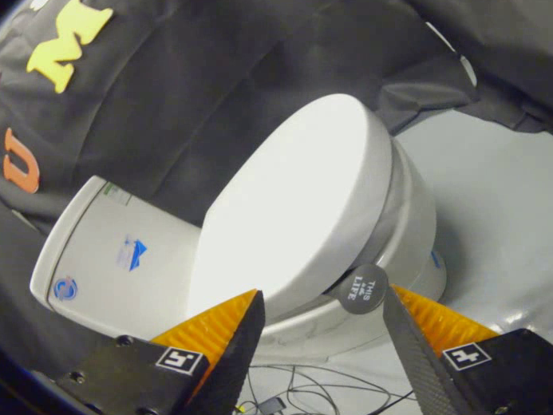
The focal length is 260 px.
Query: Could you figure out which of the spot at pixel (127, 137) and the cistern at pixel (115, 263) is farther away?
Result: The spot at pixel (127, 137)
Query: I'm checking: the spot at pixel (312, 27) further than 300 mm from the camera? Yes or no?
Result: Yes
Query: Find the distance between the pale floor at pixel (542, 219) and the cistern at pixel (115, 263).
Result: 844 mm
